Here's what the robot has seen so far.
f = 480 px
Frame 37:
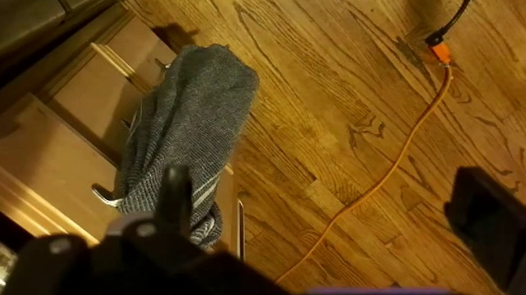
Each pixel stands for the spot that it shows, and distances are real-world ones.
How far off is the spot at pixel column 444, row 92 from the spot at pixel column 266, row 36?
18.6 inches
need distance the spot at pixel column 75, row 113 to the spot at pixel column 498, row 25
40.3 inches
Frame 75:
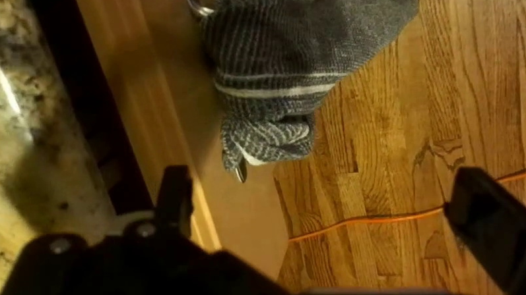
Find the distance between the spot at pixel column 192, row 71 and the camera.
9.7 inches
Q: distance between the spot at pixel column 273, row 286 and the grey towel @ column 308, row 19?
9.5 inches
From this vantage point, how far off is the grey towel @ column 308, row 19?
12.0 inches
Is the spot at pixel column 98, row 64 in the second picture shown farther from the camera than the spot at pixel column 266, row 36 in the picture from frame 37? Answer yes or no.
No
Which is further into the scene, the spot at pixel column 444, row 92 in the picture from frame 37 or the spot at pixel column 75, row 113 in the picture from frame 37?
The spot at pixel column 444, row 92 in the picture from frame 37
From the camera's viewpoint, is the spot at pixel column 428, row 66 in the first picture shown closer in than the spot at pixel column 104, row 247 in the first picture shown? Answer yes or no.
No
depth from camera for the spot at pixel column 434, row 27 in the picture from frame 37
46.4 inches
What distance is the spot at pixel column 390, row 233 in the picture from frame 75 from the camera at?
47.8 inches
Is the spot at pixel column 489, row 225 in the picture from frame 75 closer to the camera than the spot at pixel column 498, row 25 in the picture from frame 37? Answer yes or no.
Yes
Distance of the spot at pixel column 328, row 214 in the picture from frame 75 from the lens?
48.4 inches
